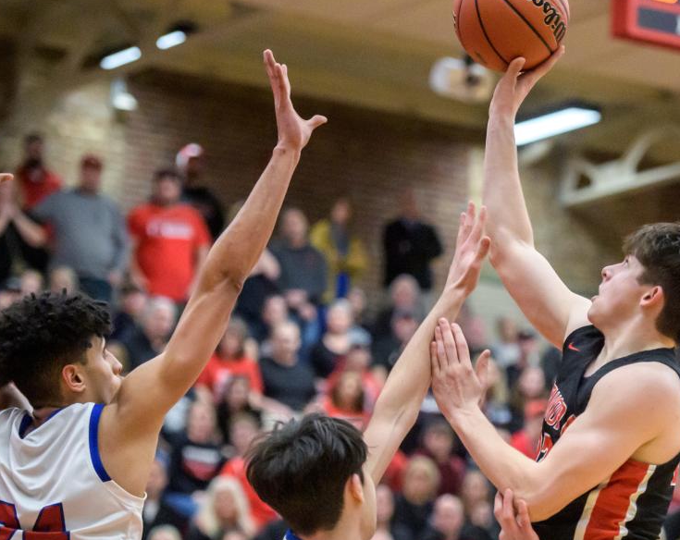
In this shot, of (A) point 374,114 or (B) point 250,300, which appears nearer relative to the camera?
(B) point 250,300

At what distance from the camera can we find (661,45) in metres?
14.5

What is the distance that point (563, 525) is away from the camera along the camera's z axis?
5.80 m

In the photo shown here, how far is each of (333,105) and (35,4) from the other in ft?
13.6

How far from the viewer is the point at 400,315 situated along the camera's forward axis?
1824 cm

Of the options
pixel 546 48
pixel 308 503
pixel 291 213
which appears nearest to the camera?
pixel 308 503

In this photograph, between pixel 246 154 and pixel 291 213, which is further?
pixel 246 154

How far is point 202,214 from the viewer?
17.9m

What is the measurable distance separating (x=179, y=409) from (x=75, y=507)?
352 inches

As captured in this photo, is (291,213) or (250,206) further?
(291,213)

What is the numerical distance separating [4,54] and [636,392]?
15752 millimetres

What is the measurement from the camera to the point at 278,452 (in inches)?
205

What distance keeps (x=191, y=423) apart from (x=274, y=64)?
28.0 feet

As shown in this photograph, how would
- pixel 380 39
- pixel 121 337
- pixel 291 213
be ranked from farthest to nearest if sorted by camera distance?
pixel 380 39
pixel 291 213
pixel 121 337

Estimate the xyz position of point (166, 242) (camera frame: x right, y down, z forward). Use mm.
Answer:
(-1326, -208, 17098)

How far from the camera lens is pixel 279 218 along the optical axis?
21424mm

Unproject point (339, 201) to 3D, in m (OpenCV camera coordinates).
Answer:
(-0.01, -0.71, 22.97)

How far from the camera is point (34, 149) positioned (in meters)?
17.1

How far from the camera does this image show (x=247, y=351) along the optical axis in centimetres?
1574

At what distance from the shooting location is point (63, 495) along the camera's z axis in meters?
5.48

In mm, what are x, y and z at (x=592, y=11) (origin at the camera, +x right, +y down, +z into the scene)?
(1894, -1939, 16839)

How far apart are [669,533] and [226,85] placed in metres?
8.14

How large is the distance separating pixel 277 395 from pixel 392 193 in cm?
842
